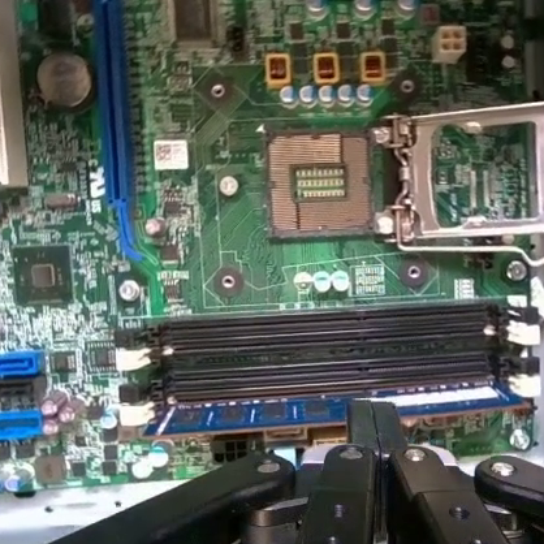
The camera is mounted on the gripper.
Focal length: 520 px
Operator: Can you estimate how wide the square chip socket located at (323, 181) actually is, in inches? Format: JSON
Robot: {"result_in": 1.6}
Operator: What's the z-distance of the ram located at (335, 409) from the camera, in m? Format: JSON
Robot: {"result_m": 0.195}
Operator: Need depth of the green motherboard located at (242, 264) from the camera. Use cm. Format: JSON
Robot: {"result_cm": 20.5}
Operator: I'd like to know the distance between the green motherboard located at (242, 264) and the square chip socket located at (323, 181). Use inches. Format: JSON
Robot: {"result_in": 1.8}
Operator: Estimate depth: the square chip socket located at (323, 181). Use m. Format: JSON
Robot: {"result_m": 0.204}
